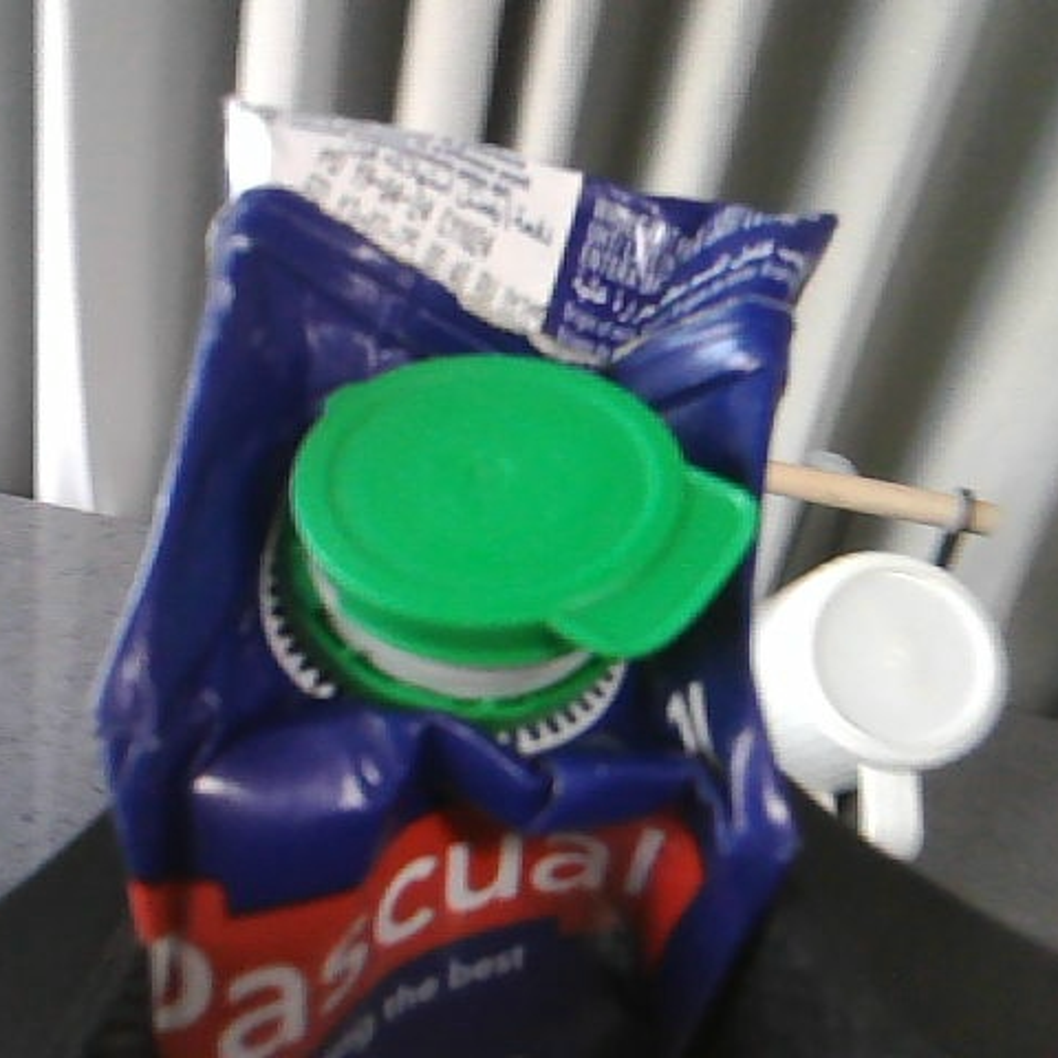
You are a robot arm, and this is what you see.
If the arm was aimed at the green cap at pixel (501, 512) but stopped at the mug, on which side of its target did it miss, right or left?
right

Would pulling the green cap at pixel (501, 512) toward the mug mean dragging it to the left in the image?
no

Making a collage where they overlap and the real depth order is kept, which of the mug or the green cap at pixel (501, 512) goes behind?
the mug

